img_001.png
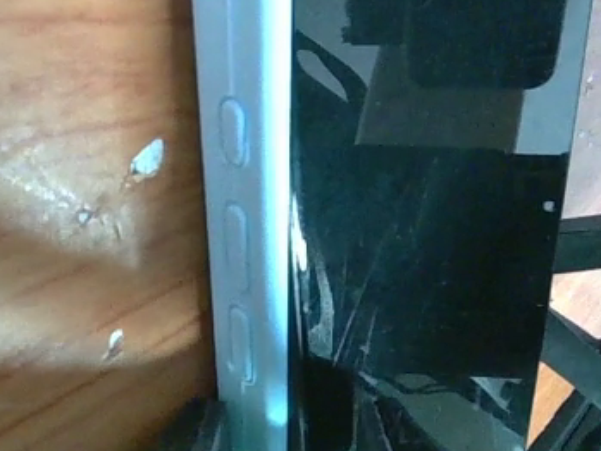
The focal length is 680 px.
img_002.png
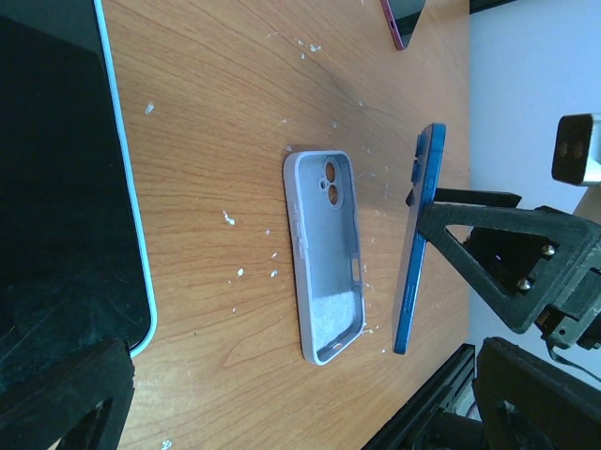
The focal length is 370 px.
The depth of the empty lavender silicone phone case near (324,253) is 0.277m.
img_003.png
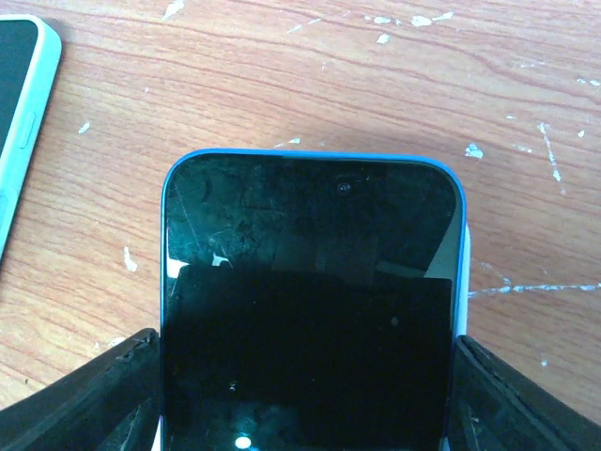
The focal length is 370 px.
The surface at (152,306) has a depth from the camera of 0.142m.
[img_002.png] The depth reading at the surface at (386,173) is 0.385m.
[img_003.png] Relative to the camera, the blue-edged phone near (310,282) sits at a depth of 0.086m.
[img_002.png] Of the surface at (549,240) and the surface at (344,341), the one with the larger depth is the surface at (344,341).
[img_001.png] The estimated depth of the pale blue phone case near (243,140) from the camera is 0.069m.
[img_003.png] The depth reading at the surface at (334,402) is 0.087m.
